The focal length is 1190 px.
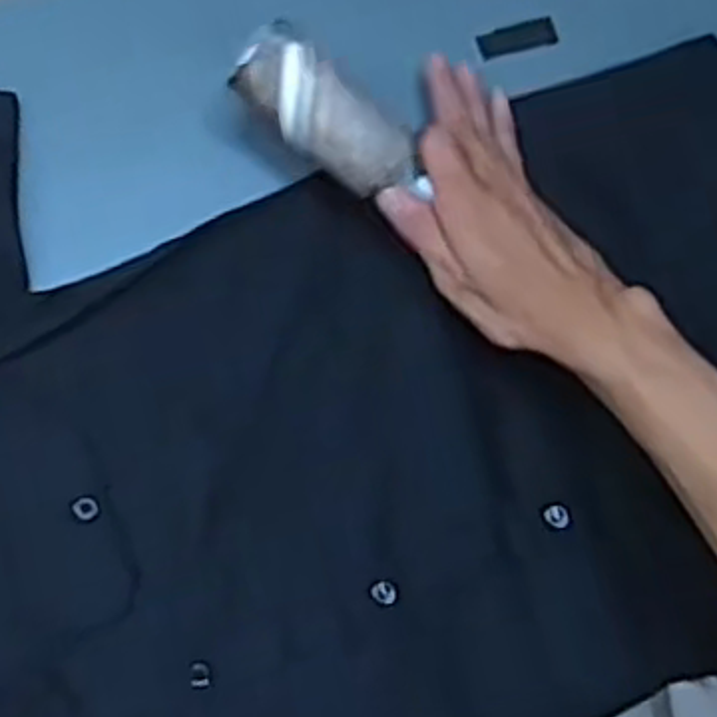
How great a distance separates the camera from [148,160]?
709 mm

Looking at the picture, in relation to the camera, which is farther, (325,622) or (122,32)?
(122,32)

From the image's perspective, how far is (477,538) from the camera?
2.207ft

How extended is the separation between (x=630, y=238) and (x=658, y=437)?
8.27 inches

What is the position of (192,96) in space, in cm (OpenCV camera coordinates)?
(-10.3, -16.1, 72.4)

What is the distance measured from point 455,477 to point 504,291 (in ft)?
0.361

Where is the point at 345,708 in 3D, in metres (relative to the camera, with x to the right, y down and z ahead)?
(-0.008, 0.191, 0.649)

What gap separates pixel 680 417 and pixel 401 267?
0.185 m

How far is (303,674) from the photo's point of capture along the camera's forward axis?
2.132ft

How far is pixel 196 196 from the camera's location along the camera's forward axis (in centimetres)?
70.7

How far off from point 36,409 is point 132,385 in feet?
0.190

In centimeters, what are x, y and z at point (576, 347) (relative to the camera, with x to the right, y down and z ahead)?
(11.0, -0.5, 62.5)

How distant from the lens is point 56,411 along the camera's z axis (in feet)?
2.198

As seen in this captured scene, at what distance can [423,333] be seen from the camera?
689 millimetres

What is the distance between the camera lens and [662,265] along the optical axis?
0.755 meters

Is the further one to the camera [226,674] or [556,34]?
[556,34]

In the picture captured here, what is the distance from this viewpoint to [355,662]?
2.153ft

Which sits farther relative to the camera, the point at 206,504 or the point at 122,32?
the point at 122,32

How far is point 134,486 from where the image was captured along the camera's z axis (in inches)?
26.14

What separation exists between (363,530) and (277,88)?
0.816 feet

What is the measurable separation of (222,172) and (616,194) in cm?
24.7
